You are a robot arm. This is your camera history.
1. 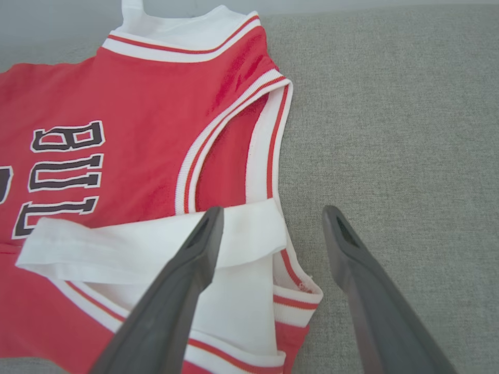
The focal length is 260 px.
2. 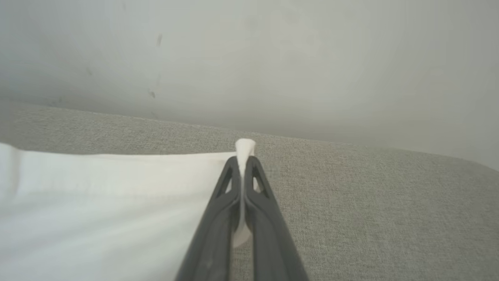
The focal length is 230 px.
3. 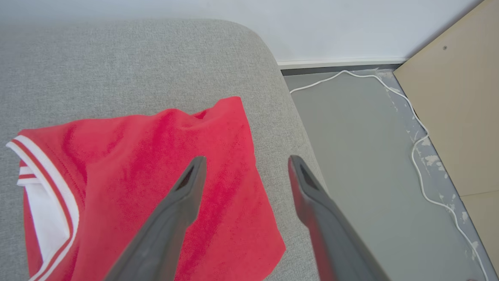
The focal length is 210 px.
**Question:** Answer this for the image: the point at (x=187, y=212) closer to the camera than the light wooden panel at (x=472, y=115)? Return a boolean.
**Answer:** True

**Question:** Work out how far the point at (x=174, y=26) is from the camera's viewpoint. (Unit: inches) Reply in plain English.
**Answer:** In camera coordinates, the point at (x=174, y=26) has a depth of 11.7 inches.

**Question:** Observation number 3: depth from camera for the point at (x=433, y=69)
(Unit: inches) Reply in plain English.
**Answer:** The point at (x=433, y=69) is at a depth of 31.8 inches.

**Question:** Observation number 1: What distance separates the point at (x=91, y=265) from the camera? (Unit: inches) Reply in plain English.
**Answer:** The point at (x=91, y=265) lies at roughly 5.2 inches from the camera.

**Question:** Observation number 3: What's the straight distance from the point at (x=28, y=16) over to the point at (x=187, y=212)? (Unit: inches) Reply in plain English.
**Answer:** Going straight from the point at (x=28, y=16) to the point at (x=187, y=212) covers 20.0 inches.

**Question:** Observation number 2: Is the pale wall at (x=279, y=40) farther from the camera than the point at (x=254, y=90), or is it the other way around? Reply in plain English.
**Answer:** Of the pale wall at (x=279, y=40) and the point at (x=254, y=90), the one farther from the camera is the point at (x=254, y=90).

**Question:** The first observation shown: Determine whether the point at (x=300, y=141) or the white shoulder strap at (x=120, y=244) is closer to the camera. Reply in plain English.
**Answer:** Looking at the point at (x=300, y=141) and the white shoulder strap at (x=120, y=244), what sits nearer the lens is the white shoulder strap at (x=120, y=244).

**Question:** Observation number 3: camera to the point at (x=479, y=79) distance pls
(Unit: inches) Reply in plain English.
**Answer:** Measured from the camera, the point at (x=479, y=79) is 24.6 inches away.

